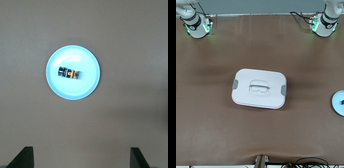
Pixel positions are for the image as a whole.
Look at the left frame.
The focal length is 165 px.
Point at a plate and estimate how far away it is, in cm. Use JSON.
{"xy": [87, 85], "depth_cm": 58.2}
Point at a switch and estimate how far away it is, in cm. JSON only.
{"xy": [68, 73], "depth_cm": 55.0}
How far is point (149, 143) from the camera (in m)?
0.614
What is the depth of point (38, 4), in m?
0.551
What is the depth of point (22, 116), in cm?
61.2
